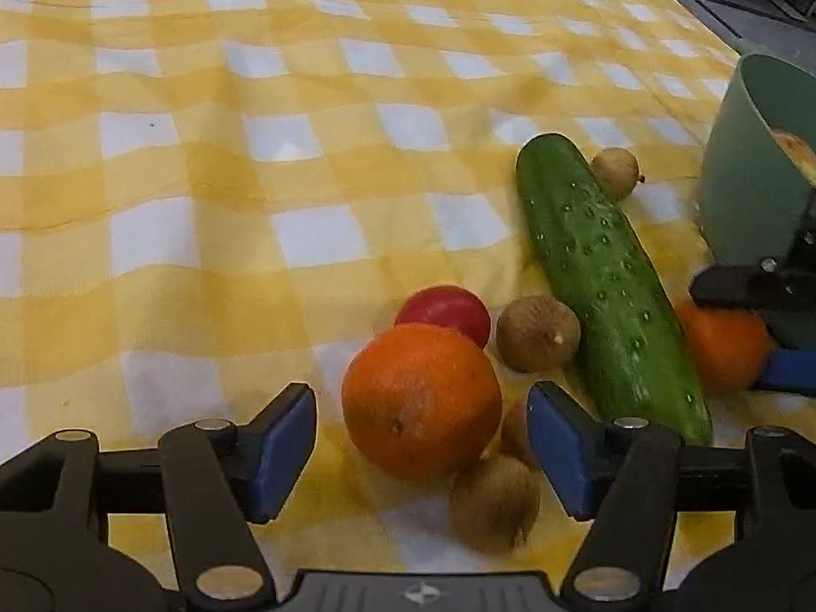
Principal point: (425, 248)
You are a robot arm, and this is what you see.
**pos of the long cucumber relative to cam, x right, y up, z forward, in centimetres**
7.0, -3.9, 20.1

